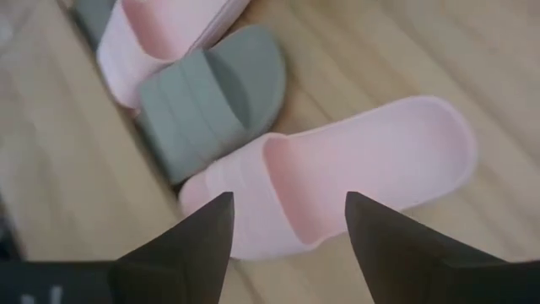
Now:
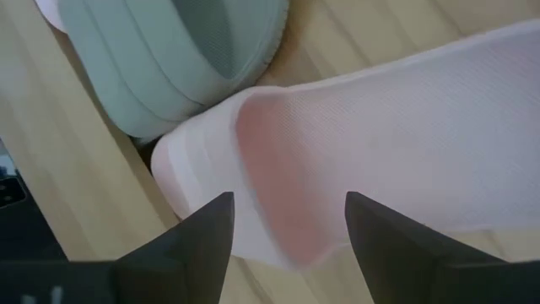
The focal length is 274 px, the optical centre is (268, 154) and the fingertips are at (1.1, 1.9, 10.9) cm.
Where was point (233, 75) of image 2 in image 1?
[250, 129]
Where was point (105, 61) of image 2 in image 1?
[169, 122]
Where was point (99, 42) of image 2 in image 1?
[166, 111]
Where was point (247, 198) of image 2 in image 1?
[279, 207]
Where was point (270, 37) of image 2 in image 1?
[278, 104]
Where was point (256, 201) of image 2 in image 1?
[283, 207]
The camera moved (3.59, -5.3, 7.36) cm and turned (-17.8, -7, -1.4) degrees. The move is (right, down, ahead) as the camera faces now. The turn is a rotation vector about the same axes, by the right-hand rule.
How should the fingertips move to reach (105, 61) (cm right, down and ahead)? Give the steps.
Match in image 1: (169, 122)
Lens distortion: small
With the camera's turn undone = (169, 122) rotated by (17.8, 7, 1.4) degrees = (201, 30)
Shift in x = 201 − 105 = 96 px
Pixels from centre = 201 − 268 = -67 px
Depth = (focal length × move right − pixels from centre × move ahead) ÷ shift = (274 × 3.59 − (-67) × 7.36) ÷ 96 = (983.66 − (-493.12)) ÷ 96 = 1476.78 ÷ 96 = 15.4 cm
Right of the camera ≈ -9.3 cm
Down from the camera ≈ -5.3 cm
Offset = (right, down, depth) − fingertips = (-9.3, -5.3, 15.4) − (1.1, 1.9, 10.9) = (-10.4, -7.2, 4.5) cm
Between the fingers? no
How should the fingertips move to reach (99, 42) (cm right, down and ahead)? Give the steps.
Match in image 1: (166, 111)
Lens distortion: small
With the camera's turn undone = (166, 111) rotated by (17.8, 7, 1.4) degrees = (197, 17)
Shift in x = 197 − 99 = 98 px
Pixels from centre = 197 − 268 = -71 px
Depth = (focal length × move right − pixels from centre × move ahead) ÷ shift = (274 × 3.59 − (-71) × 7.36) ÷ 98 = (983.66 − (-522.56)) ÷ 98 = 1506.22 ÷ 98 = 15.4 cm
Right of the camera = (x − centre x) × depth ÷ focal length = (99 − 268) × 15.4 ÷ 274 = -9.5 cm
Down from the camera = (y − centre y) × depth ÷ focal length = (42 − 154) × 15.4 ÷ 274 = -6.3 cm
Offset = (right, down, depth) − fingertips = (-9.5, -6.3, 15.4) − (1.1, 1.9, 10.9) = (-10.6, -8.2, 4.5) cm
Between the fingers? no
